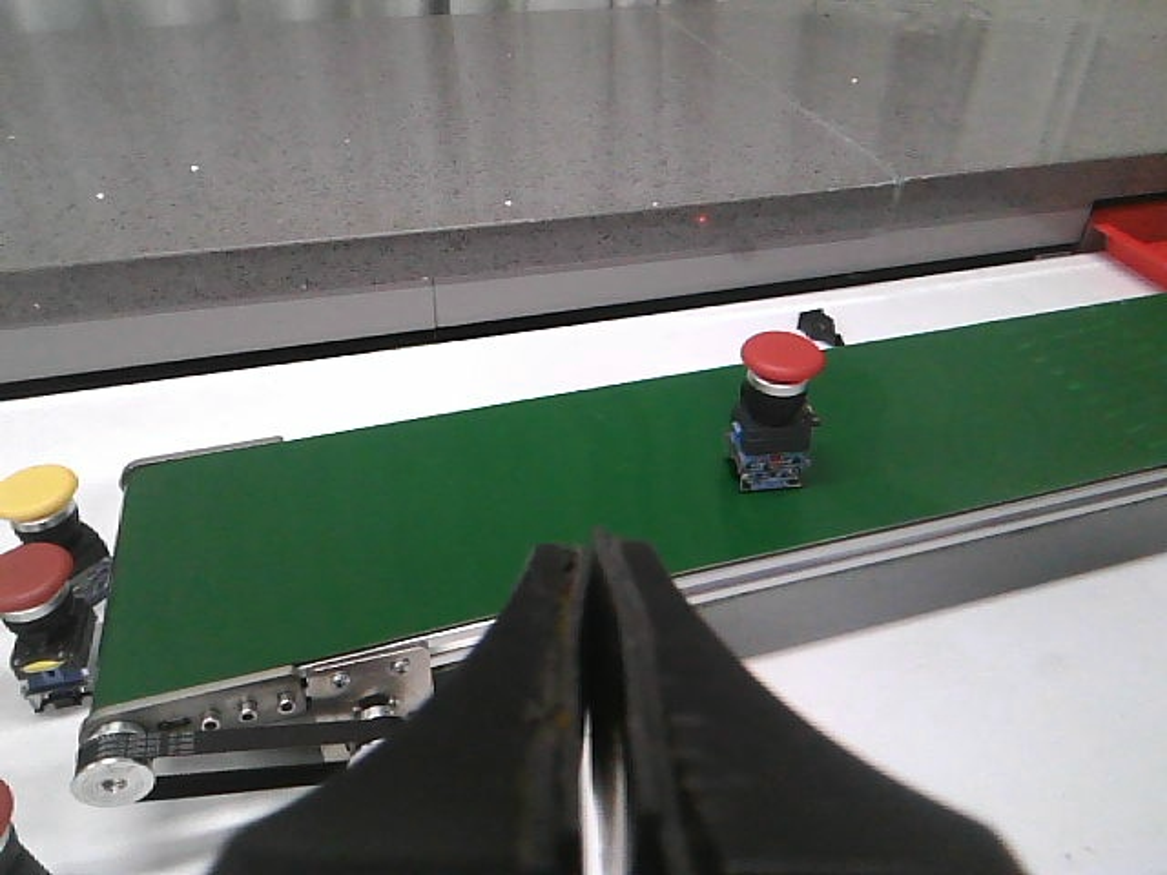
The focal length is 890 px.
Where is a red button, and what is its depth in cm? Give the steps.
Pixel: (779, 356)
Endpoints: (743, 358), (825, 358)
Size in pixels = 825 - 743 = 82 px
Physical size ≈ 3.8 cm
Depth = focal length * physical size / size in pixels = 890 * 3.8 / 82 = 41.2 cm
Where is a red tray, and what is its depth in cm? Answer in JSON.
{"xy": [1133, 228], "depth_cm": 81.2}
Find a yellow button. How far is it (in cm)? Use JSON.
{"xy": [39, 491], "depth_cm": 43.8}
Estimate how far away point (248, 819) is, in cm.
37.9
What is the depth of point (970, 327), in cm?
57.3
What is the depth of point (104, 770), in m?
0.32
